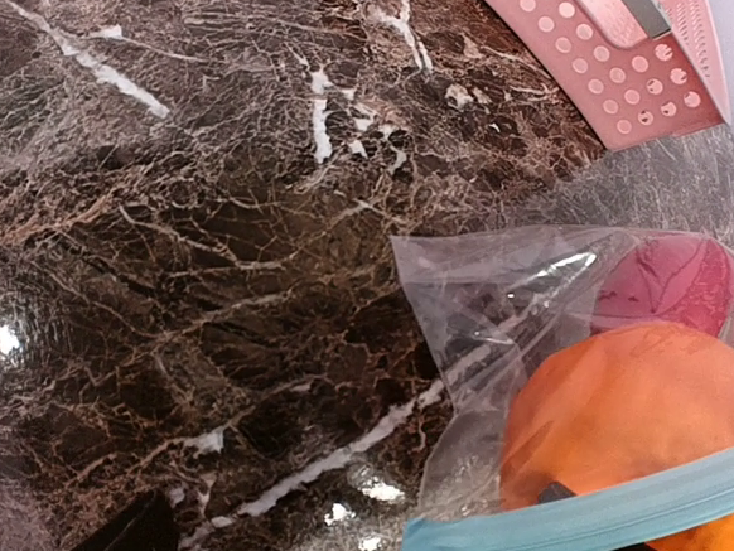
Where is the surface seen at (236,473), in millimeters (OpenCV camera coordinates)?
(-38, 58, 113)

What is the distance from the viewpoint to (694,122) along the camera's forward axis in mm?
176

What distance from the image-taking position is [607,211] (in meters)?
0.221

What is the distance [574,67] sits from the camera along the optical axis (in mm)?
202

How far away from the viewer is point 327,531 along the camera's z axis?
12.2 cm

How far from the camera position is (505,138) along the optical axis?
0.188m

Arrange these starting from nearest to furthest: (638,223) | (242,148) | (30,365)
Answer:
(30,365) → (242,148) → (638,223)

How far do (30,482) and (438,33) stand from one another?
0.773 feet

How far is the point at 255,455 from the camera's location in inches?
4.59

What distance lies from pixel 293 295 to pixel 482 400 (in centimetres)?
8.2

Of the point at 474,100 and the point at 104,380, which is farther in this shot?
the point at 474,100

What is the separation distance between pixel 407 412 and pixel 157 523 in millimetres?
88

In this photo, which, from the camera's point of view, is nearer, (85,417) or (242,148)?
(85,417)

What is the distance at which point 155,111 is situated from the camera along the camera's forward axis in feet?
0.391

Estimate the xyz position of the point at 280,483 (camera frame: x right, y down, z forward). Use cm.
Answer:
(-2.6, 6.3, 11.8)

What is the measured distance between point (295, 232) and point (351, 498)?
0.088m

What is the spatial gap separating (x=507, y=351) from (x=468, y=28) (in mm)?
160

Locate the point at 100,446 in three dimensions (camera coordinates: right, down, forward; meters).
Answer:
(-0.073, 0.047, 0.097)

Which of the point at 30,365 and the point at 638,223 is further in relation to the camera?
the point at 638,223

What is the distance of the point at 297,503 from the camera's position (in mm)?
119

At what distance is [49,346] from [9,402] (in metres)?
0.021

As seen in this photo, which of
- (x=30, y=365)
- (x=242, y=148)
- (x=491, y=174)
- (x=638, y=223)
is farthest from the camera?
(x=638, y=223)

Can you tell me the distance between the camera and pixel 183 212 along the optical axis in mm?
119
